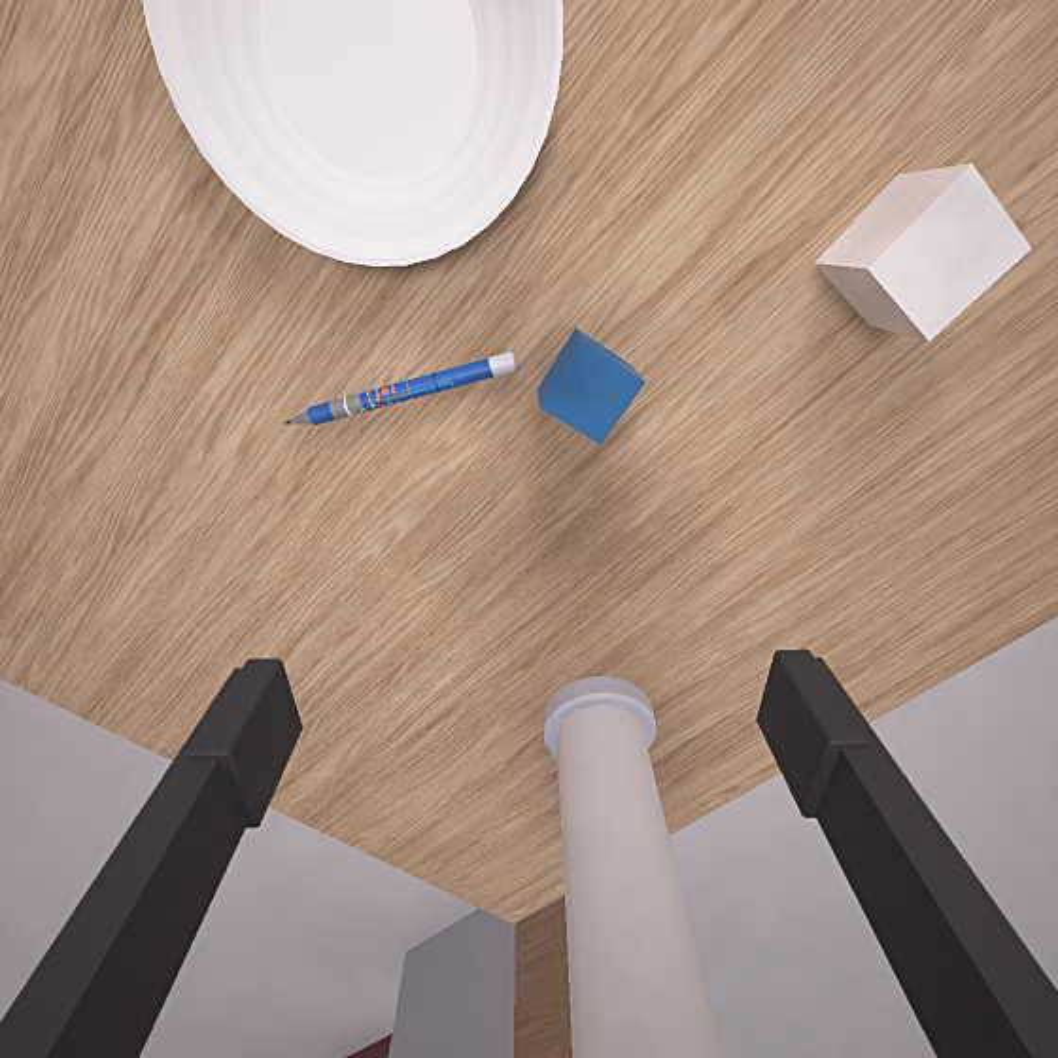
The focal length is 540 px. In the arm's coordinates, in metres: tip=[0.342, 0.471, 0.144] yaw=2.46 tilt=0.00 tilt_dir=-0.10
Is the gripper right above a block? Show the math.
Block: pixel (588, 386)
Going straight down, the gripper lands at: (525, 397)
Offset right in the picture ≈ 0.032 m
Offset up in the picture ≈ 0.016 m
Picture right, in the arm's axes = (cos(yaw), sin(yaw)) = (cos(2.46), sin(2.46)) = (-0.777, 0.630)
Picture up, in the arm's axes = (-sin(yaw), cos(yaw)) = (-0.630, -0.777)
Move = offset right × picture right + offset up × picture up = 0.032 × (-0.777, 0.630) + 0.016 × (-0.630, -0.777) = (-0.035, 0.008) m
Goal = tip + move = (0.342, 0.471) + (-0.035, 0.008) = (0.307, 0.479) m
Distance to move = √((-0.035)² + 0.008²) = 0.036 m
Lined up (within 0.02 m)? 0.036 ≥ 0.02, so no
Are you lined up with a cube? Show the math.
Cube: pixel (924, 250)
Going straight down, the gripper lands at: (525, 397)
Offset right in the picture ≈ 0.176 m
Offset up in the picture ≈ 0.076 m
Picture right, in the arm's axes = (cos(yaw), sin(yaw)) = (cos(2.46), sin(2.46)) = (-0.777, 0.630)
Picture up, in the arm's axes = (-sin(yaw), cos(yaw)) = (-0.630, -0.777)
Move = offset right × picture right + offset up × picture up = 0.176 × (-0.777, 0.630) + 0.076 × (-0.630, -0.777) = (-0.185, 0.052) m
Goal = tip + move = (0.342, 0.471) + (-0.185, 0.052) = (0.157, 0.523) m
Distance to move = √((-0.185)² + 0.052²) = 0.192 m
Lined up (within 0.02 m)? 0.192 ≥ 0.02, so no
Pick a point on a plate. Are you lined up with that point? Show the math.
Plate: pixel (365, 112)
Going straight down, the gripper lands at: (525, 397)
Offset right in the picture ≈ -0.071 m
Offset up in the picture ≈ 0.135 m
Picture right, in the arm's axes = (cos(yaw), sin(yaw)) = (cos(2.46), sin(2.46)) = (-0.777, 0.630)
Picture up, in the arm's axes = (-sin(yaw), cos(yaw)) = (-0.630, -0.777)
Move = offset right × picture right + offset up × picture up = -0.071 × (-0.777, 0.630) + 0.135 × (-0.630, -0.777) = (-0.030, -0.150) m
Goal = tip + move = (0.342, 0.471) + (-0.030, -0.150) = (0.312, 0.321) m
Distance to move = √((-0.030)² + (-0.150)²) = 0.153 m
Lined up (within 0.02 m)? 0.153 ≥ 0.02, so no
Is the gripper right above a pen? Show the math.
Pen: pixel (407, 390)
Going straight down, the gripper lands at: (525, 397)
Offset right in the picture ≈ -0.066 m
Offset up in the picture ≈ 0.008 m
Picture right, in the arm's axes = (cos(yaw), sin(yaw)) = (cos(2.46), sin(2.46)) = (-0.777, 0.630)
Picture up, in the arm's axes = (-sin(yaw), cos(yaw)) = (-0.630, -0.777)
Move = offset right × picture right + offset up × picture up = -0.066 × (-0.777, 0.630) + 0.008 × (-0.630, -0.777) = (0.046, -0.048) m
Goal = tip + move = (0.342, 0.471) + (0.046, -0.048) = (0.388, 0.423) m
Distance to move = √(0.046² + (-0.048)²) = 0.066 m
Lined up (within 0.02 m)? 0.066 ≥ 0.02, so no
